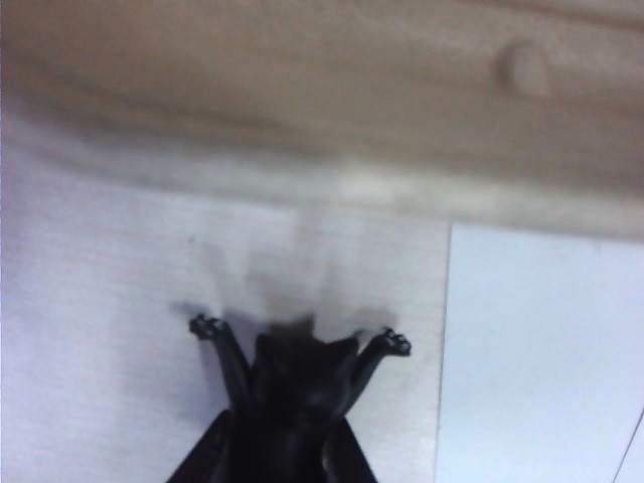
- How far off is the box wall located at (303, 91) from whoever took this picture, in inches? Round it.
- approx. 3 inches
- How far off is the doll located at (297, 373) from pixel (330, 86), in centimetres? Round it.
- approx. 5 centimetres
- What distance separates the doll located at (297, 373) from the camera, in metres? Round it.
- approx. 0.08 metres
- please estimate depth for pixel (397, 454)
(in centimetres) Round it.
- approx. 11 centimetres
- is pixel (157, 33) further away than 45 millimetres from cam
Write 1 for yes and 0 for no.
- 1
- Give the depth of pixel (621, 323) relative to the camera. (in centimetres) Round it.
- approx. 10 centimetres
